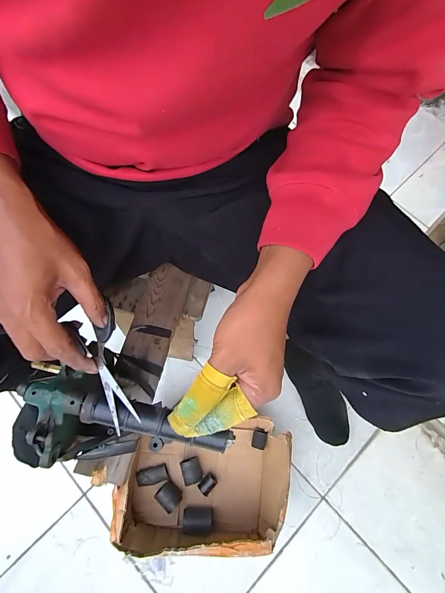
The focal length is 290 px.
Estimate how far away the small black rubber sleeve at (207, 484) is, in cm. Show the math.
Opposite edges: (214, 475), (200, 492)
Real span ≈ 5.0 cm
Span in the image = √((214 − 200)² + (492 − 475)²) = 22 px
Distance = focal length × real span ÷ span in the image = 290 × 5.0 ÷ 22 = 65.9 cm
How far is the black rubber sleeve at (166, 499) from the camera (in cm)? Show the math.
Opposite edges: (160, 486), (178, 506)
Real span ≈ 6.1 cm
Span in the image = √((178 − 160)² + (506 − 486)²) = 27 px
Distance = focal length × real span ÷ span in the image = 290 × 6.1 ÷ 27 = 65.5 cm
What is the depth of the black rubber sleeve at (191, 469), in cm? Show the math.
Opposite edges: (187, 458), (195, 484)
Real span ≈ 6.5 cm
Span in the image = √((195 − 187)² + (484 − 458)²) = 27 px
Distance = focal length × real span ÷ span in the image = 290 × 6.5 ÷ 27 = 69.8 cm
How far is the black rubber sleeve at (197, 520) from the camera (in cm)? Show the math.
Opposite edges: (182, 521), (212, 520)
Real span ≈ 6.8 cm
Span in the image = √((212 − 182)² + (521 − 520)²) = 30 px
Distance = focal length × real span ÷ span in the image = 290 × 6.8 ÷ 30 = 65.7 cm
